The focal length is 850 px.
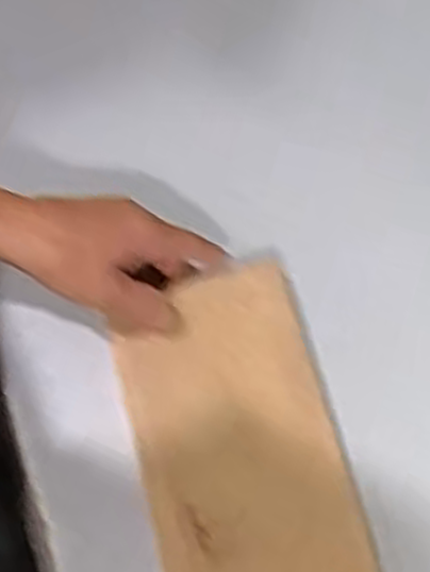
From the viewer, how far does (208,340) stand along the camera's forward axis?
593 mm

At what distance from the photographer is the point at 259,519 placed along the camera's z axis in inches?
21.70

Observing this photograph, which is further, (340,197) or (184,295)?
(340,197)

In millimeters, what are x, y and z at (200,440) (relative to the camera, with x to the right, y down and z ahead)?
(-10, 105, 574)

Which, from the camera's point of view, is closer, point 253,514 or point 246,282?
point 253,514

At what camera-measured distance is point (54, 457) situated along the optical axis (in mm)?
586

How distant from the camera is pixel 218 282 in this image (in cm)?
60.6

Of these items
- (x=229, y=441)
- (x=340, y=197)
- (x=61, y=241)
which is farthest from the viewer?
(x=340, y=197)

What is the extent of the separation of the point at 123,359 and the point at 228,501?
0.400ft

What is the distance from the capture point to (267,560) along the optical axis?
0.541m

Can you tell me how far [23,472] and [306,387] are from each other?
20.4cm

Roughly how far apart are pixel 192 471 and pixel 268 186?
45.6 centimetres

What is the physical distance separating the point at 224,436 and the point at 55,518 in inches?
5.05

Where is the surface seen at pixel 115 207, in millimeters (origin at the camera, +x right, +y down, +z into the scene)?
(-63, -50, 544)

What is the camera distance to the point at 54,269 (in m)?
0.514

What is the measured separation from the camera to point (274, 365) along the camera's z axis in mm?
587

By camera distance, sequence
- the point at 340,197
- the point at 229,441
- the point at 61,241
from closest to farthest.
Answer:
the point at 61,241 < the point at 229,441 < the point at 340,197

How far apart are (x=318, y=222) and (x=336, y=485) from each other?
0.448m

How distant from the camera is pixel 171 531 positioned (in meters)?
0.557

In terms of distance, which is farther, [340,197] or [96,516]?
[340,197]

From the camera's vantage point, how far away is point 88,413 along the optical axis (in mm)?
589

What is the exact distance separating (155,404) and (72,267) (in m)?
0.125

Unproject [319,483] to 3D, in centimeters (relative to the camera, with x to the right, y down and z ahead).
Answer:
(6.9, 13.0, 55.9)
